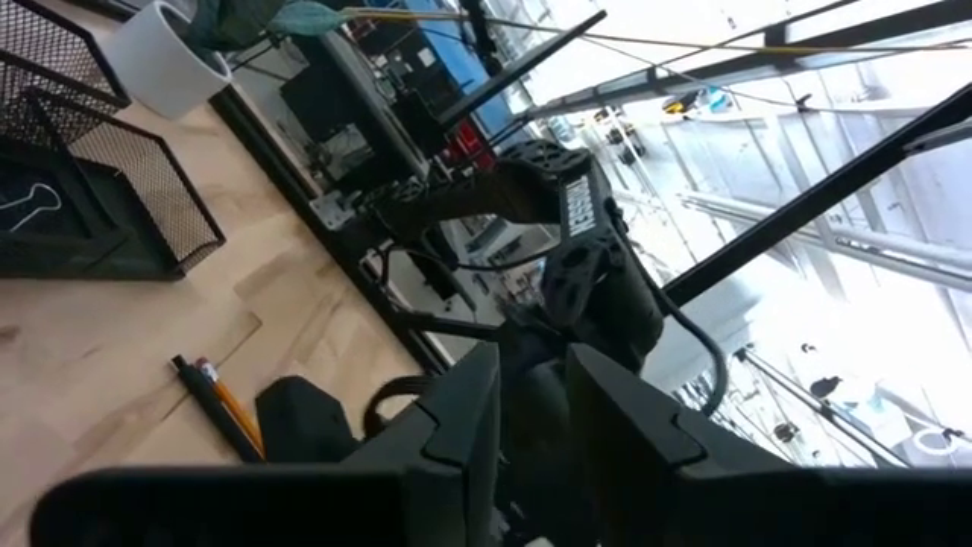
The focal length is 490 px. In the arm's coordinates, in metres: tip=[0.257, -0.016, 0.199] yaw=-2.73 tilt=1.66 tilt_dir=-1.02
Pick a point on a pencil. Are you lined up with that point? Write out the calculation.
Pencil: at (228, 400)
Spot straight below the gripper: below the picture
Offset right in the picture: about -0.020 m
Offset up in the picture: about 0.221 m
Picture right, in the arm's axes = (cos(yaw), sin(yaw)) = (cos(-2.73), sin(-2.73)) = (-0.916, -0.400)
Picture up, in the arm's axes = (-sin(yaw), cos(yaw)) = (0.400, -0.916)
Move = offset right * picture right + offset up * picture up = -0.020 * (-0.916, -0.400) + 0.221 * (0.400, -0.916) = (0.107, -0.194) m
Goal = tip + move = (0.257, -0.016) + (0.107, -0.194) = (0.364, -0.210) m
Distance to move = sqrt(0.107^2 + (-0.194)^2) = 0.222 m
Lined up (within 0.02 m)? 0.222 >= 0.02, so no
